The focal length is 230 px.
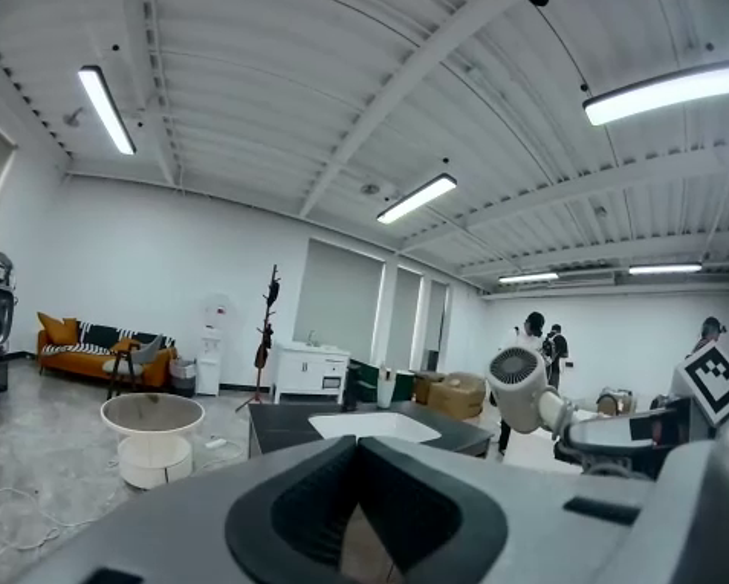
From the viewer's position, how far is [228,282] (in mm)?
3000

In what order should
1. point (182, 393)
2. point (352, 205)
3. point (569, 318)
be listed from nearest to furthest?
point (182, 393) < point (352, 205) < point (569, 318)

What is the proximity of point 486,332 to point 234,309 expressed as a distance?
18.614 ft

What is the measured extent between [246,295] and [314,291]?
1051 millimetres

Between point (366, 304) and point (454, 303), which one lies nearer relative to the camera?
point (366, 304)

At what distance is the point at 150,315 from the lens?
7.769 feet

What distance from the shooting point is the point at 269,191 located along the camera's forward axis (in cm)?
314.3

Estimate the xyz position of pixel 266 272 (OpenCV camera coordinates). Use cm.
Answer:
(-145.4, -31.0, 330.7)

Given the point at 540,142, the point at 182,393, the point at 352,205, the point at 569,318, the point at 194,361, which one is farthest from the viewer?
the point at 569,318

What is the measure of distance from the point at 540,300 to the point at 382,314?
374.2cm

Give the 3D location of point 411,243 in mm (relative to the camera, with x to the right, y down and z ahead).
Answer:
(844, -872, 4114)

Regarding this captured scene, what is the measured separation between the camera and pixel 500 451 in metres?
2.009

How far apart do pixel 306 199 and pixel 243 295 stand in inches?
63.77

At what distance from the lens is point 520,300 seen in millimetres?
5022

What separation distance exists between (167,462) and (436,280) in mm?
5235

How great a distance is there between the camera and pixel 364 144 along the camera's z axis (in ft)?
7.159

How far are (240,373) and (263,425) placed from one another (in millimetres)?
2870

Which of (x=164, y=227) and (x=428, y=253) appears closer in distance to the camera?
(x=164, y=227)

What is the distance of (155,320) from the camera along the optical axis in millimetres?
2395

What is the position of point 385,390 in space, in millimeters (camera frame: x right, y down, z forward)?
(94, 421, 924)

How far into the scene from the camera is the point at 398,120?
1.825m

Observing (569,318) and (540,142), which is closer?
(540,142)

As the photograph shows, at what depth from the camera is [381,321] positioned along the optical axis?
4.321 metres
